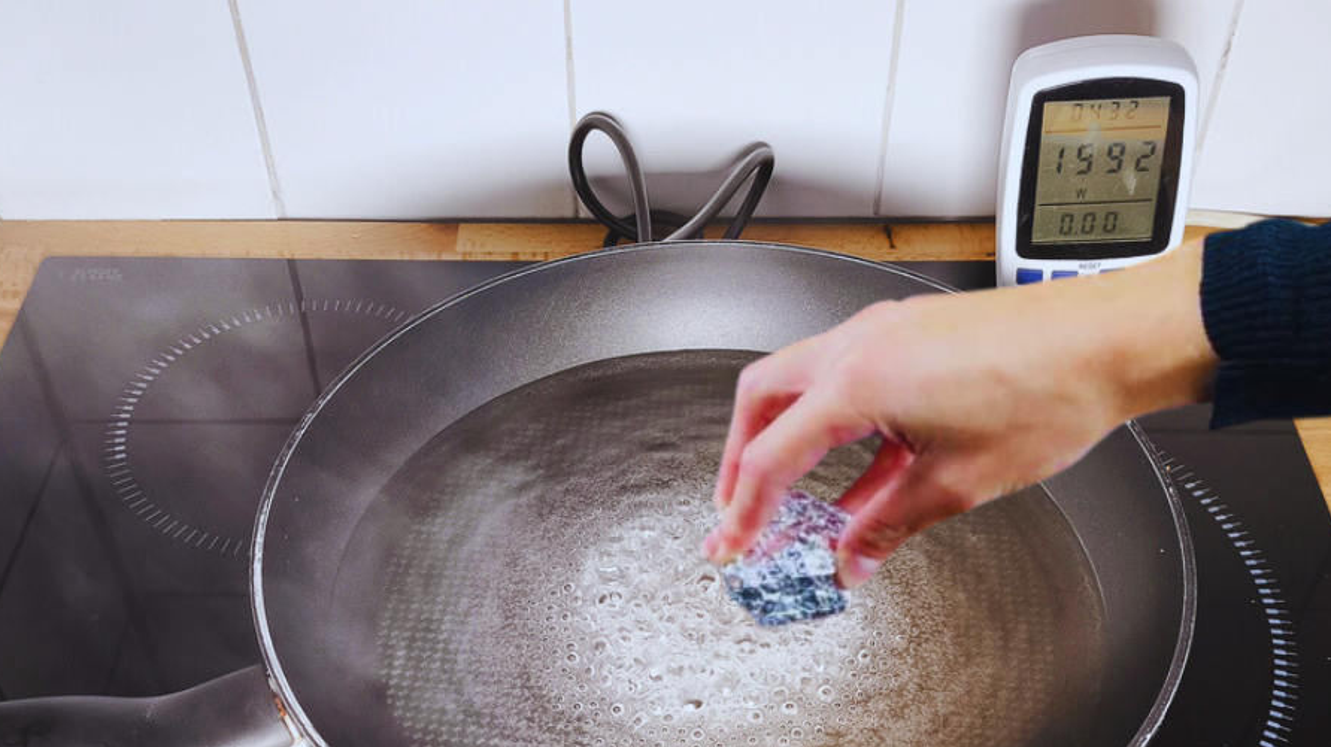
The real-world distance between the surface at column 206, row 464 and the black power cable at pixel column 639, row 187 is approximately 8.6 in.
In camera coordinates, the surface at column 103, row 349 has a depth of 27.8 in.
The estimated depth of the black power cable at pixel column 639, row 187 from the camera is 27.9 in.
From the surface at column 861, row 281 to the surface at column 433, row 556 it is 8.0 in.
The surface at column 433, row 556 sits 23.7 in from the camera.
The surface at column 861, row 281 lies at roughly 25.6 in from the camera.
